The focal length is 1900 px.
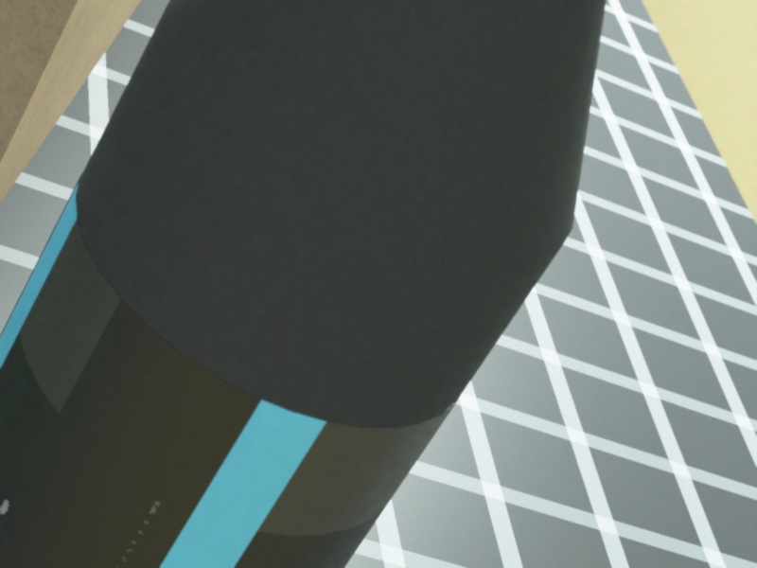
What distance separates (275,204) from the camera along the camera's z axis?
283 millimetres

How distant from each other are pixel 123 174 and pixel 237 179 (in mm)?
26

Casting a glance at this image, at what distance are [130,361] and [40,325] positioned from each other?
0.078 feet

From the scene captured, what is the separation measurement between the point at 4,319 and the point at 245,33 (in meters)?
0.27

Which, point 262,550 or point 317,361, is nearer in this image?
point 317,361

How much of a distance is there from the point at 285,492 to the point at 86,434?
3.4cm

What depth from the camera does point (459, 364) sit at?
31.0cm

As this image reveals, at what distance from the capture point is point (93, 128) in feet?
2.11

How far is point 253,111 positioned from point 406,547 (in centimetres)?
28.4

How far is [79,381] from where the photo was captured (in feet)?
1.02

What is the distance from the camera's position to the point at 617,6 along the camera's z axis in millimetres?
997

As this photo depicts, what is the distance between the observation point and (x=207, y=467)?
30.6 cm

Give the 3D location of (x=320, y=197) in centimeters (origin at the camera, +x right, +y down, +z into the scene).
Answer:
(-0.9, -1.3, 28.1)

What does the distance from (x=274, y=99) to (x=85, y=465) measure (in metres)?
0.07

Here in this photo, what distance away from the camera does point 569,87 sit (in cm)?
29.2

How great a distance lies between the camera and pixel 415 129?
0.919 ft

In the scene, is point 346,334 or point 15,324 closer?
point 346,334

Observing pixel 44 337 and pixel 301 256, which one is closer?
pixel 301 256

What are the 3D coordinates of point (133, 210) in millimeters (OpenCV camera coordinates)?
(-38, -12, 299)

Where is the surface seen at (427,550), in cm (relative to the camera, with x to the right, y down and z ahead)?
(1.4, 7.7, 55.0)

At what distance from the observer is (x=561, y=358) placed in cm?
67.6
